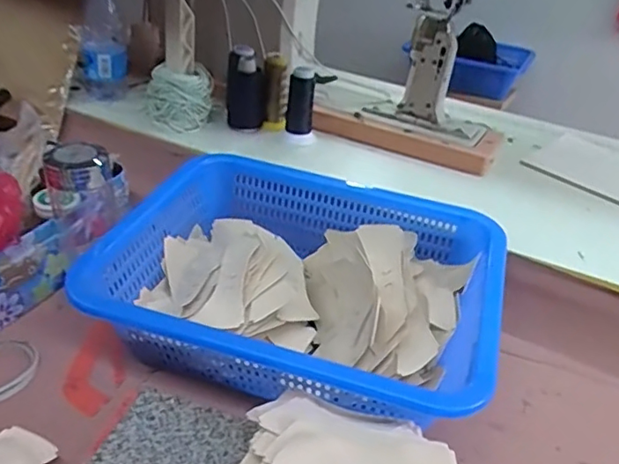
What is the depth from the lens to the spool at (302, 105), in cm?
93.8
